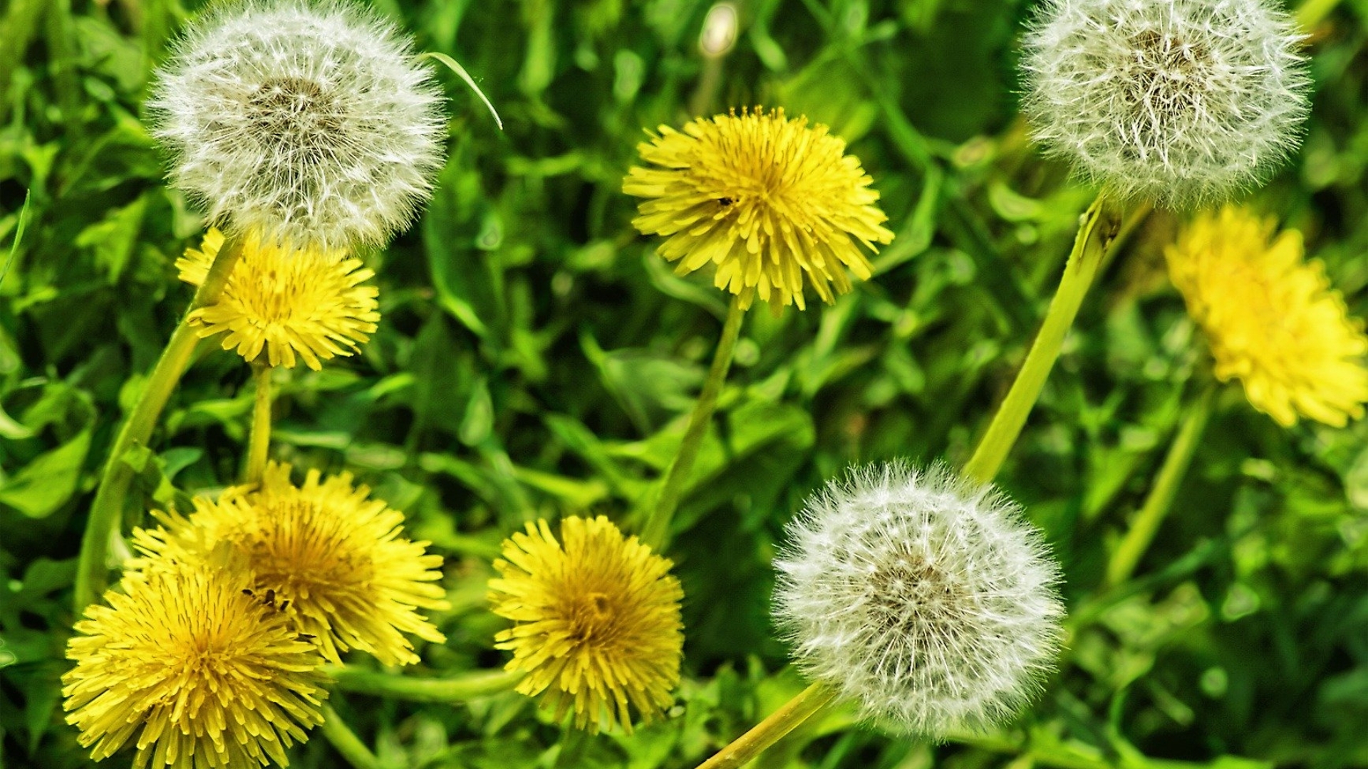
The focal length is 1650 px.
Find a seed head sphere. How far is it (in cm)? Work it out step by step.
Location: (920, 599)
Endpoints: (794, 520), (1043, 673)
Span in the image = sqrt((1043 - 794)**2 + (673 - 520)**2) = 292 px
Real span ~ 4.2 cm
Depth = focal length * real span / span in the image = 1650 * 4.2 / 292 = 23.7 cm
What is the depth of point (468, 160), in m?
0.284
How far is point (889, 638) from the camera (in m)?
0.230
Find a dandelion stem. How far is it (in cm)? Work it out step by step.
Location: (141, 434)
Endpoints: (75, 607), (231, 237)
Span in the image = sqrt((231 - 75)**2 + (607 - 237)**2) = 402 px
Real span ~ 5.9 cm
Depth = focal length * real span / span in the image = 1650 * 5.9 / 402 = 24.2 cm
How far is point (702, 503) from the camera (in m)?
0.285
